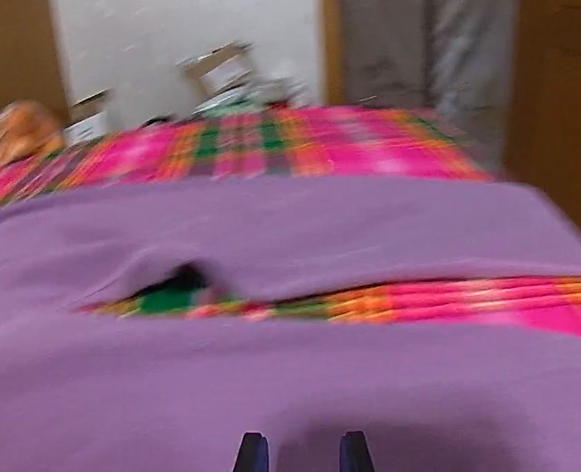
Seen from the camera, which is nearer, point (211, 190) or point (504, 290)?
point (504, 290)

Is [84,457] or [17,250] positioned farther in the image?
[17,250]

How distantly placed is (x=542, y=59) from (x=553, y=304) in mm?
1539

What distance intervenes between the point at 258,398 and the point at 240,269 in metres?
0.101

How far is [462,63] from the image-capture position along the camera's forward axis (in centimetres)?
164.7

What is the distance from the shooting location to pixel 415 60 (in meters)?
1.652

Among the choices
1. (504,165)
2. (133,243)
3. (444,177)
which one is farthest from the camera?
(504,165)

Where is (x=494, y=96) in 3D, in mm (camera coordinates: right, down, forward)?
(901, -683, 1708)

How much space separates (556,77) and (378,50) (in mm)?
717

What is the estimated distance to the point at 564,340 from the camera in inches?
6.84

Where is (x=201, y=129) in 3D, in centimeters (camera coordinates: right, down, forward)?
(-12.2, -15.3, 57.2)

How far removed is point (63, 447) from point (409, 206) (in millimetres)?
271

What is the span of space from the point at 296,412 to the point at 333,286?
8.9 cm

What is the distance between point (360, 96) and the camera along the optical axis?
1.720 m

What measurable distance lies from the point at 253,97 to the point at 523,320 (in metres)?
1.181

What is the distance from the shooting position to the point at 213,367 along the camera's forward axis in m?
0.177

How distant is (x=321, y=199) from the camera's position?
320 millimetres

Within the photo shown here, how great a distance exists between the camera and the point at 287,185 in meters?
0.344

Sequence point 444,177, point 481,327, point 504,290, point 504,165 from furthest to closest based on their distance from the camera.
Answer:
1. point 504,165
2. point 444,177
3. point 504,290
4. point 481,327

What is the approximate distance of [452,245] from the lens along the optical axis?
26.0cm

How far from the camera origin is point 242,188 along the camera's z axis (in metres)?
0.346

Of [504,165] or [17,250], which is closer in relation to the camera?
[17,250]

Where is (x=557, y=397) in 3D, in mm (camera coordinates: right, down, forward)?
(116, 63, 146)
